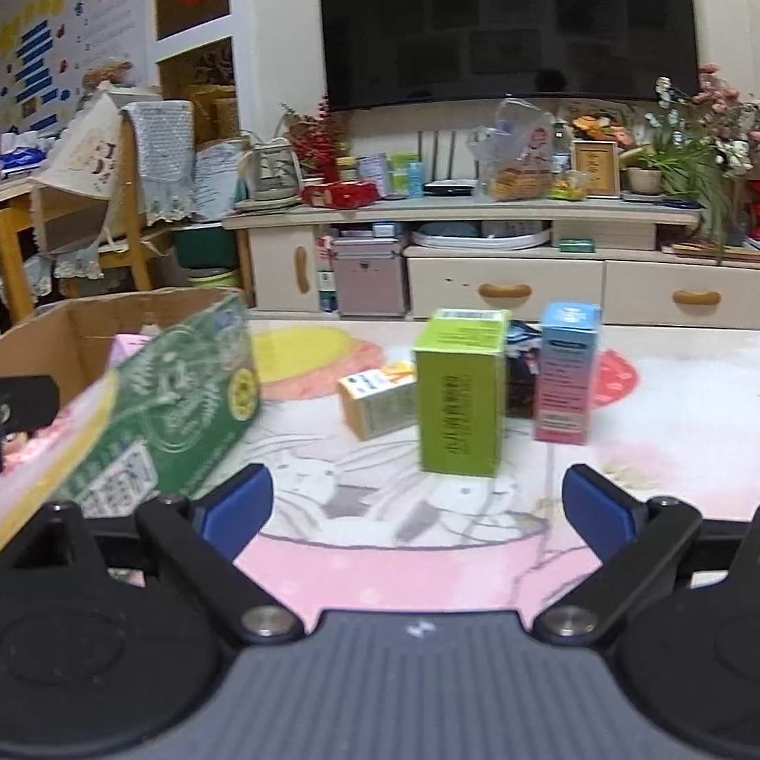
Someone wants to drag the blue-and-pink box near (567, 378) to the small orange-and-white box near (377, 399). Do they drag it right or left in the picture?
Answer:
Left.
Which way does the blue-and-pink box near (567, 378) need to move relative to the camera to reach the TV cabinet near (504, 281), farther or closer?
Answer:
Farther.
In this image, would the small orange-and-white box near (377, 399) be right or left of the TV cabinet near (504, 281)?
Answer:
Left.
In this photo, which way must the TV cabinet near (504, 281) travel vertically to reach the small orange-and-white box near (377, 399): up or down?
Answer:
Down.
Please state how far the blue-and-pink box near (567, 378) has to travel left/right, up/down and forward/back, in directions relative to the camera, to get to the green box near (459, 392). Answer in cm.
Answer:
Left: 6.7 centimetres; down: 0.6 centimetres; back: 2.2 centimetres.
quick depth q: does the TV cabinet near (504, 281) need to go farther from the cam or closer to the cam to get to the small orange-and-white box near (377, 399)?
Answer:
Closer.
